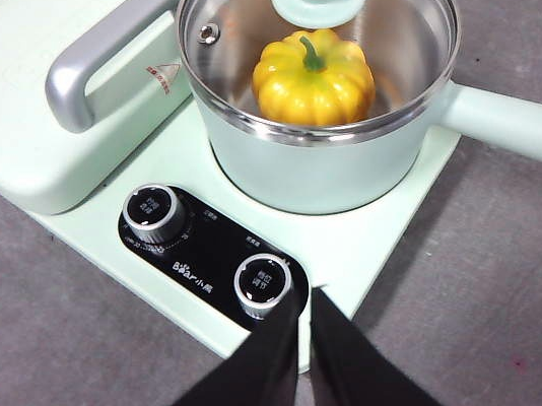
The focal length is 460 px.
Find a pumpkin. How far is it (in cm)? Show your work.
Position in the image: (314, 76)
Endpoints: (251, 81), (371, 75)
Span in the image = sqrt((371 - 251)^2 + (81 - 75)^2) = 120 px
Physical span ≈ 7.8 cm
Depth = focal length * physical span / span in the image = 460 * 7.8 / 120 = 29.9 cm
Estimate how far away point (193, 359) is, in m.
0.31
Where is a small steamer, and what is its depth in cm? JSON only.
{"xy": [315, 155], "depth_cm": 23.6}
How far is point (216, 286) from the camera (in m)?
0.27
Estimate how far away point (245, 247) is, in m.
0.29
